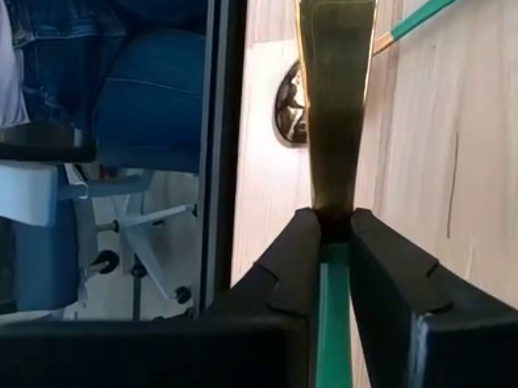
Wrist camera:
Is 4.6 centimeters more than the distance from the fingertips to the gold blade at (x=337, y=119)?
yes
